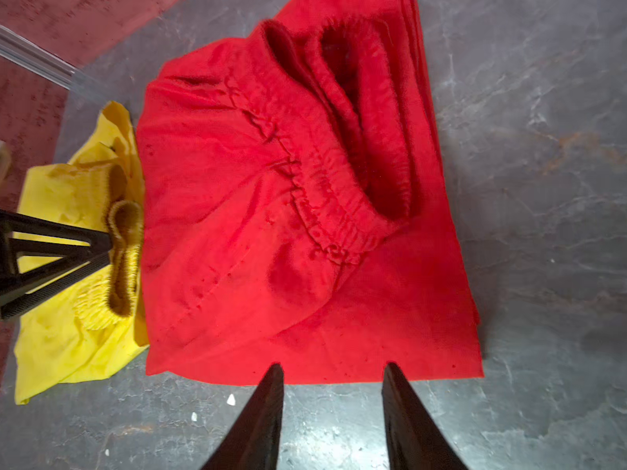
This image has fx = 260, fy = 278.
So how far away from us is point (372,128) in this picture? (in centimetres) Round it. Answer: 18
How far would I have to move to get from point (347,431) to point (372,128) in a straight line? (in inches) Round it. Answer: 8
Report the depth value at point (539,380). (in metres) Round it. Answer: 0.14
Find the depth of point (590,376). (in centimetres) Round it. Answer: 13
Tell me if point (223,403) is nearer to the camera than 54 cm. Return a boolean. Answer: True
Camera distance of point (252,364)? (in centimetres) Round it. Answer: 21
